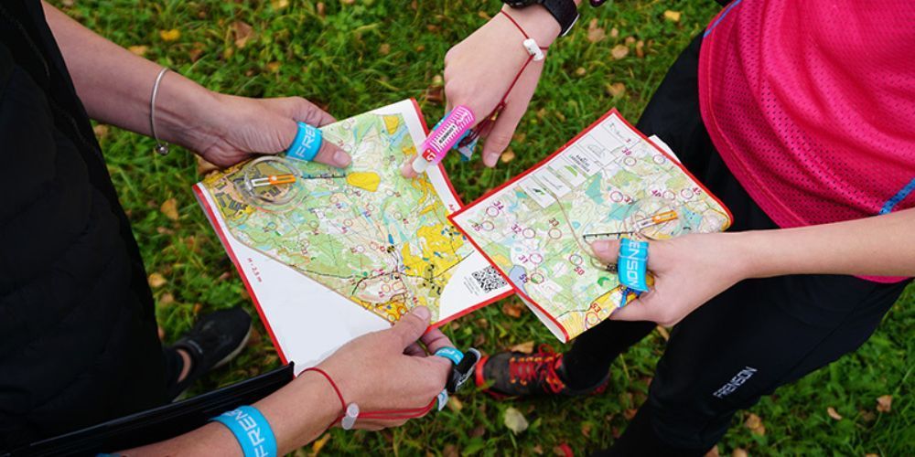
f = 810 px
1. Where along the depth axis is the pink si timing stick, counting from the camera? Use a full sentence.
The distance between the lens and the pink si timing stick is 62.9 cm.
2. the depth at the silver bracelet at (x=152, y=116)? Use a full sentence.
The distance from the camera to the silver bracelet at (x=152, y=116) is 62.4 cm.
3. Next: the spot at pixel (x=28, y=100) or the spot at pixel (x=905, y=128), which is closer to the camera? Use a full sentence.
Between the spot at pixel (x=28, y=100) and the spot at pixel (x=905, y=128), the one closer to the camera is the spot at pixel (x=28, y=100).
